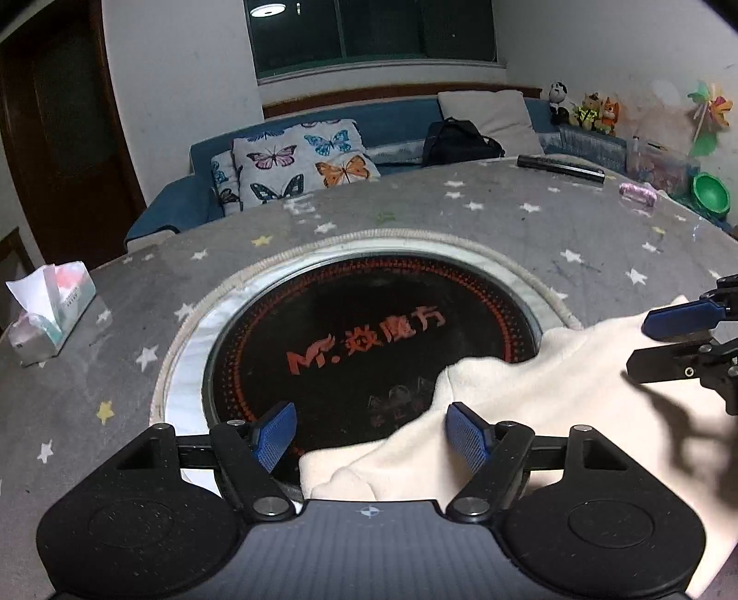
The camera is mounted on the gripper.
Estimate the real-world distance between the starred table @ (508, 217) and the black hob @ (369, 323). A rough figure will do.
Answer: around 9 inches
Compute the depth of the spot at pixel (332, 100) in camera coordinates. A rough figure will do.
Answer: around 70 inches
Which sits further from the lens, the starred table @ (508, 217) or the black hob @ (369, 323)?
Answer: the starred table
